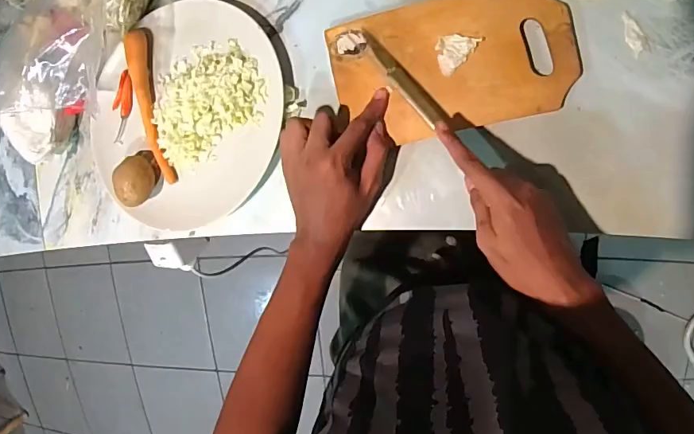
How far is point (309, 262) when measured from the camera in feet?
1.506

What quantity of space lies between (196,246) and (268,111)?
34.5cm

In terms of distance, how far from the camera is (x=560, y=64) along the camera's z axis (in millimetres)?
421

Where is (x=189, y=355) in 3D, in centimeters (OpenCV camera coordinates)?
(-58.9, 47.1, 167.5)

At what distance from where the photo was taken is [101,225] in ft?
1.909

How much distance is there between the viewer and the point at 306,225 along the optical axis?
472 mm

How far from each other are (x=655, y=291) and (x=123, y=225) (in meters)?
1.413

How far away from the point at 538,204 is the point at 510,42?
164 millimetres

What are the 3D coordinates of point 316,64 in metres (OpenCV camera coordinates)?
(-0.036, -0.157, 0.488)

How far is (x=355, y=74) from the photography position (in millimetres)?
466

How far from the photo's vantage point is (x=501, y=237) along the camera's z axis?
37.6 cm

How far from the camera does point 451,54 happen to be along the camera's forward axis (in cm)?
43.7

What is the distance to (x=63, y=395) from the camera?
1.939 meters

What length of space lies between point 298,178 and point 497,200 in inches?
7.17

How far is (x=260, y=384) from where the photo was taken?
0.419m

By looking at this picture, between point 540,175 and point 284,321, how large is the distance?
0.280 metres

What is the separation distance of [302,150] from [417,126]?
0.110 meters

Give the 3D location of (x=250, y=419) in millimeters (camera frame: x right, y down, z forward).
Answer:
(-91, 172, 402)
